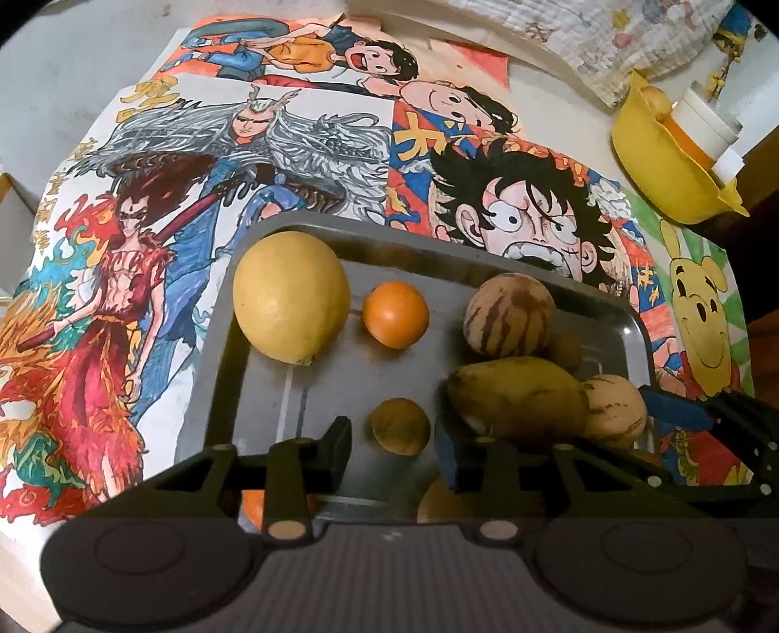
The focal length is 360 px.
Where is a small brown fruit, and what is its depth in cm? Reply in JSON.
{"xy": [400, 426], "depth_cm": 16.5}
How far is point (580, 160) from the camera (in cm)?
32.0
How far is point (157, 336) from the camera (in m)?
0.167
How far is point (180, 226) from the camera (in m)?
0.181
